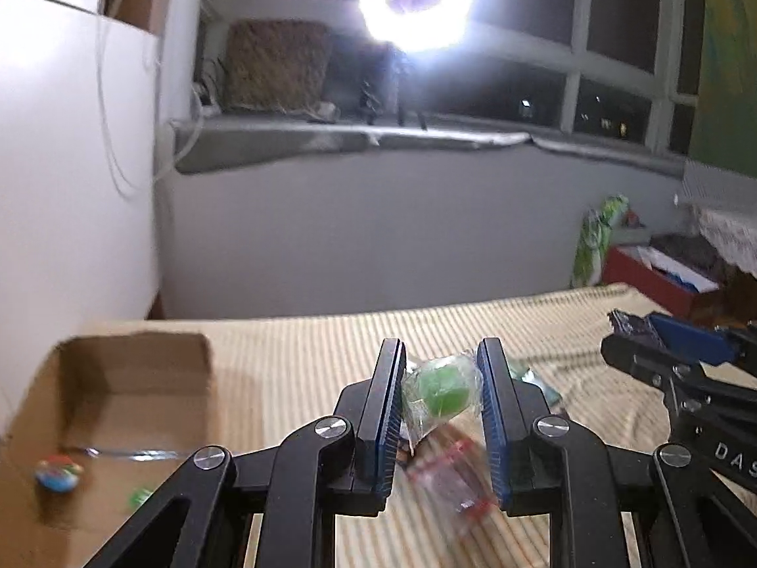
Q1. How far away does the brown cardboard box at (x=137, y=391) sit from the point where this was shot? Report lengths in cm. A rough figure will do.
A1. 28 centimetres

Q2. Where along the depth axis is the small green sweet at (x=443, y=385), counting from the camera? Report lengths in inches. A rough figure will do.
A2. 5 inches

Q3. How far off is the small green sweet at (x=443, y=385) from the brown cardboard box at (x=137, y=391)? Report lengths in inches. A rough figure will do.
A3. 13 inches

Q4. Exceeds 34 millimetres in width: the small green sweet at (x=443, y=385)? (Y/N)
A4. N

